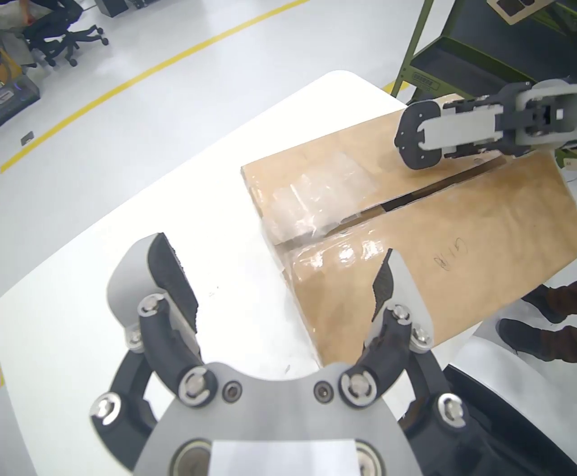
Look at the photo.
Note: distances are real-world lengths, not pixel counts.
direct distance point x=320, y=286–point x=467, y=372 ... 64.0 centimetres
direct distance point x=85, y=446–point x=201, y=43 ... 255.0 centimetres
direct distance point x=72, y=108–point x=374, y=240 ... 246.8 centimetres
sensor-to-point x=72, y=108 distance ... 157.5 centimetres
